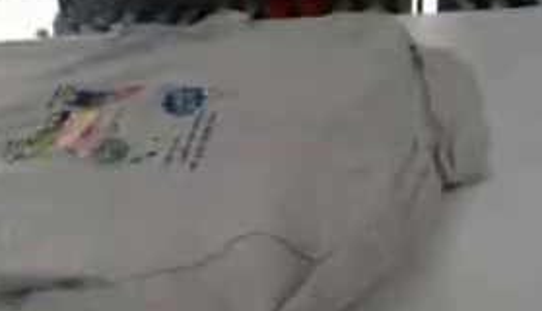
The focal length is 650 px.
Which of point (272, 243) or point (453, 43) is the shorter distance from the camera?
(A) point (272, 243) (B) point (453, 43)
A
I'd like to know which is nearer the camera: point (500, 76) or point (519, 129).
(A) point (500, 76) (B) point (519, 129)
B
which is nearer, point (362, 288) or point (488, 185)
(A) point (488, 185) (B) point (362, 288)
B
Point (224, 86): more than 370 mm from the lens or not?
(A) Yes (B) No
A
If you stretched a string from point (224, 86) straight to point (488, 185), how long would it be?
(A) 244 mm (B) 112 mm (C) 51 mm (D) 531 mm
A
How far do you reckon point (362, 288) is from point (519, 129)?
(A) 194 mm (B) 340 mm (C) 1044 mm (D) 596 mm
A
